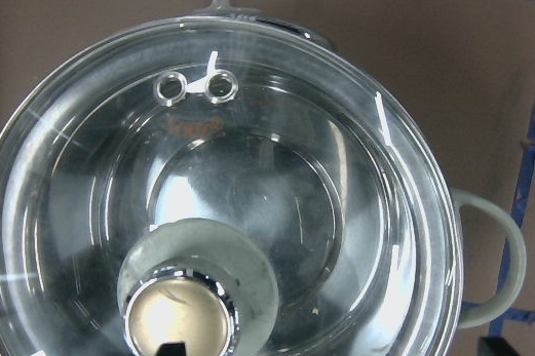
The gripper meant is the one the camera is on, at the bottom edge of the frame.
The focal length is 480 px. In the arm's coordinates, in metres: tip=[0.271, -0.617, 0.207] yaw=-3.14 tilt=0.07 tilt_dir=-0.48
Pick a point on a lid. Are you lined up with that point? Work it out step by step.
Lid: pixel (207, 180)
Where the gripper would land: (327, 243)
Offset right in the image ≈ -0.079 m
Offset up in the image ≈ 0.045 m
Image right, in the arm's axes = (cos(yaw), sin(yaw)) = (cos(-3.14), sin(-3.14)) = (-1.000, -0.002)
Image up, in the arm's axes = (-sin(yaw), cos(yaw)) = (0.002, -1.000)
Move = offset right × image right + offset up × image up = -0.079 × (-1.000, -0.002) + 0.045 × (0.002, -1.000) = (0.079, -0.045) m
Target = tip + move = (0.271, -0.617) + (0.079, -0.045) = (0.350, -0.662) m
Distance to move = √(0.079² + (-0.045)²) = 0.091 m
Lined up (within 0.02 m)? 0.091 ≥ 0.02, so no
